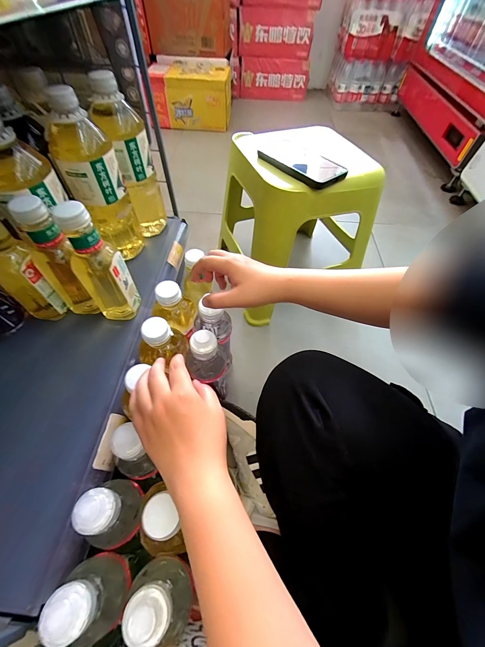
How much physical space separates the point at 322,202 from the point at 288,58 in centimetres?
141.5

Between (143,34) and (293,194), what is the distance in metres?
1.348

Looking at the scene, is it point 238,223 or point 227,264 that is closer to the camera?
point 227,264

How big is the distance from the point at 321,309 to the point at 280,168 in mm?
282

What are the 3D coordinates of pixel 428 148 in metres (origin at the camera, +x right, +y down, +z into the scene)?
(0.864, -0.815, 1.242)

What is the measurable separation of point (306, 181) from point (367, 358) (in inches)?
16.70

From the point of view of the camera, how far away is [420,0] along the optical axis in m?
1.307

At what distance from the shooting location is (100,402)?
55.2cm

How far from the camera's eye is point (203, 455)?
0.815 ft

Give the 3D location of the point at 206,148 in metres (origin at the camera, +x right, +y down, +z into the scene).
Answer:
(-0.178, -0.857, 1.307)

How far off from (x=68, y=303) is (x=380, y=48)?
1.944 m

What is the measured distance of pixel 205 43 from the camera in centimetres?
117.0

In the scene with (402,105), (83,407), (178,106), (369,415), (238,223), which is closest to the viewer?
(369,415)

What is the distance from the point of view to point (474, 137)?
0.922 metres

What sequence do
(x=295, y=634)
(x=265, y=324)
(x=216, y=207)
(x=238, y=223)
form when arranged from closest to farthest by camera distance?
(x=295, y=634) < (x=265, y=324) < (x=238, y=223) < (x=216, y=207)

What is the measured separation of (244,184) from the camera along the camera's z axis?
520mm

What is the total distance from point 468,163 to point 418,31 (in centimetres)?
100.5

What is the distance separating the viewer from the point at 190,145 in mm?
1296

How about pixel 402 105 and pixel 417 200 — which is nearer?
pixel 417 200

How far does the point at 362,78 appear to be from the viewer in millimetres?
1408

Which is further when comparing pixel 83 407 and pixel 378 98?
pixel 378 98

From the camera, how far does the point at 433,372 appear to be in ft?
1.908

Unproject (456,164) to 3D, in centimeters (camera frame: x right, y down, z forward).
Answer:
(79.7, -59.2, 99.2)
